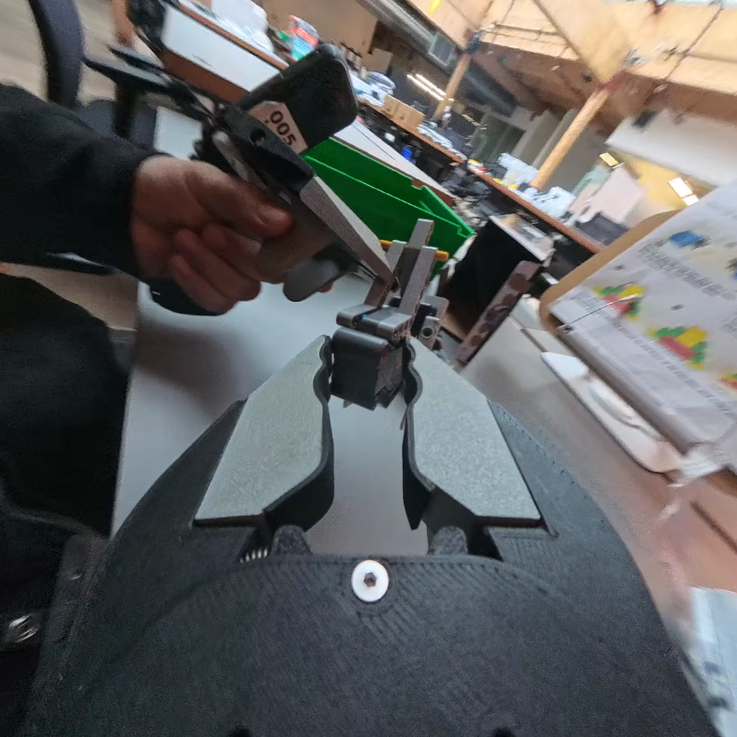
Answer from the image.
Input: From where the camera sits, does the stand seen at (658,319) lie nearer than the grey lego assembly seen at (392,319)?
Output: nope
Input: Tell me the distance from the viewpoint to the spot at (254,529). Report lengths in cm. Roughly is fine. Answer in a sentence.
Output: The spot at (254,529) has a depth from the camera of 6 cm.
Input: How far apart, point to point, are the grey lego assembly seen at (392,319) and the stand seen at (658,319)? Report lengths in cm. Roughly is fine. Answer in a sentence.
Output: In the real scene, the grey lego assembly seen at (392,319) and the stand seen at (658,319) are separated by 45 cm, point to point.
